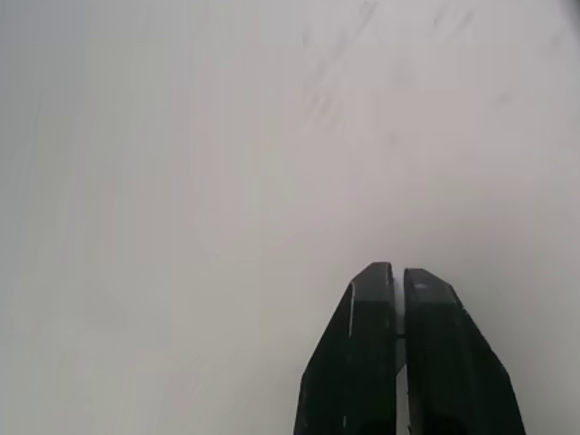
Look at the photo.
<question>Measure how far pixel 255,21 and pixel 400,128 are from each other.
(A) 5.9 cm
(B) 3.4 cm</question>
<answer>A</answer>
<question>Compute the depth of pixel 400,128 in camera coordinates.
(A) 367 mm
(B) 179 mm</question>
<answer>B</answer>
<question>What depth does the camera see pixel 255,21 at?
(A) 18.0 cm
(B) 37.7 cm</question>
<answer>A</answer>
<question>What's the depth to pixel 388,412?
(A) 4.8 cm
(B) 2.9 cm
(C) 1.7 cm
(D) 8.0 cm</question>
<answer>D</answer>
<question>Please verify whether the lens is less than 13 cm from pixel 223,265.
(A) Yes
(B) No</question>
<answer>B</answer>
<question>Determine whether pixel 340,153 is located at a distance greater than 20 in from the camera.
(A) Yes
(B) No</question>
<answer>B</answer>
